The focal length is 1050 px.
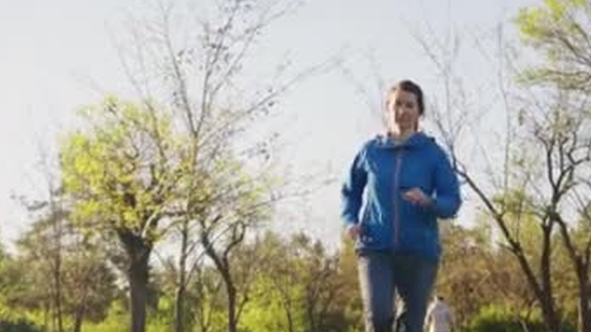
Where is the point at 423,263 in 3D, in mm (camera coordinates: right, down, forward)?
(920, 703, 7497)

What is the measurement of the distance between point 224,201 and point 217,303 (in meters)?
54.2

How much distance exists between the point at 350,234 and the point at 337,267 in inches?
2349

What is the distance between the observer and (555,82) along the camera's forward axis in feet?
87.6

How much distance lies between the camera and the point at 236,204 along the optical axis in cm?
2665

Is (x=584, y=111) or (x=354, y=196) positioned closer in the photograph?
(x=354, y=196)

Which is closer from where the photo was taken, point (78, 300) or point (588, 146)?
point (588, 146)

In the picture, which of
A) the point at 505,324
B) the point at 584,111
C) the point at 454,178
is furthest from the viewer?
the point at 505,324

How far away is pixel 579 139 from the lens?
30.8 m

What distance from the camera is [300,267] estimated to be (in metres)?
65.6

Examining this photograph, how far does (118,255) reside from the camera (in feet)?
190

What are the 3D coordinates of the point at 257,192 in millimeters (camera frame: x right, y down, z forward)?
(-954, 676, 26594)

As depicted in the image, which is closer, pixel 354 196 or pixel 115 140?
pixel 354 196

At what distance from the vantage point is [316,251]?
65.0 m

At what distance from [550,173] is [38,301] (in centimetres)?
4319

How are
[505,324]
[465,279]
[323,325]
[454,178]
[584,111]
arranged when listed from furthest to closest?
[323,325] > [465,279] > [505,324] > [584,111] > [454,178]

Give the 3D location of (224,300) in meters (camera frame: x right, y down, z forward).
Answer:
(-5.36, 10.19, 80.34)

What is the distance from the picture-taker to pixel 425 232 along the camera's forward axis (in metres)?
7.49

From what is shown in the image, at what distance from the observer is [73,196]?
104 ft

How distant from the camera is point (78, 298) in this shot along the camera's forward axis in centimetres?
6092

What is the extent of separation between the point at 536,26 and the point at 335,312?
4721 cm

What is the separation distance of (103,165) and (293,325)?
4615 centimetres

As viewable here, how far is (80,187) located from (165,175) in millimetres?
6804
